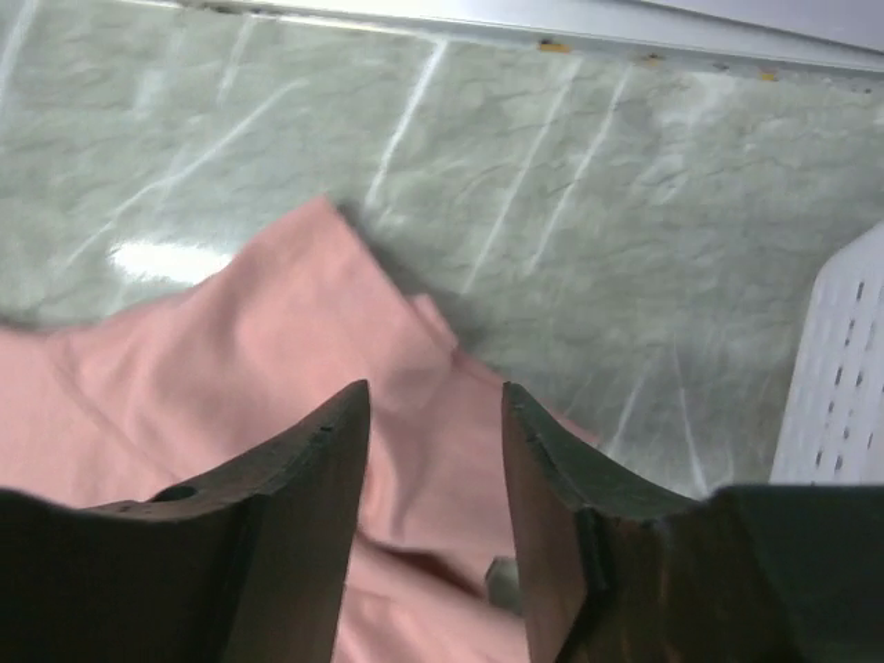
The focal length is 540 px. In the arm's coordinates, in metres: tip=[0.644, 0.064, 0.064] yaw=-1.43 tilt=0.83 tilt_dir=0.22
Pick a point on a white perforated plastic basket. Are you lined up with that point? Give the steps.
White perforated plastic basket: at (833, 434)
Going straight down, the gripper lands at: (447, 376)
Gap right in the picture ~ 0.130 m
Gap up in the picture ~ -0.018 m
Picture right, in the arm's axes = (cos(yaw), sin(yaw)) = (cos(-1.43), sin(-1.43)) = (0.140, -0.990)
Picture up, in the arm's axes = (-sin(yaw), cos(yaw)) = (0.990, 0.140)
Move = gap right * picture right + gap up * picture up = 0.130 * (0.140, -0.990) + (-0.018) * (0.990, 0.140) = (0.000, -0.131) m
Goal = tip + move = (0.644, 0.064) + (0.000, -0.131) = (0.644, -0.067) m
Distance to move = sqrt(0.000**2 + (-0.131)**2) = 0.131 m
Lined up (within 0.02 m)? 0.131 >= 0.02, so no
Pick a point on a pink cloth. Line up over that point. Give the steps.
Pink cloth: at (125, 406)
Going straight down, the gripper lands at: (447, 376)
Gap right in the picture ~ -0.121 m
Gap up in the picture ~ -0.014 m
Picture right, in the arm's axes = (cos(yaw), sin(yaw)) = (cos(-1.43), sin(-1.43)) = (0.140, -0.990)
Picture up, in the arm's axes = (-sin(yaw), cos(yaw)) = (0.990, 0.140)
Move = gap right * picture right + gap up * picture up = -0.121 * (0.140, -0.990) + (-0.014) * (0.990, 0.140) = (-0.031, 0.118) m
Goal = tip + move = (0.644, 0.064) + (-0.031, 0.118) = (0.613, 0.182) m
Distance to move = sqrt((-0.031)**2 + 0.118**2) = 0.122 m
Lined up before moving (within 0.02 m)? 0.122 >= 0.02, so no
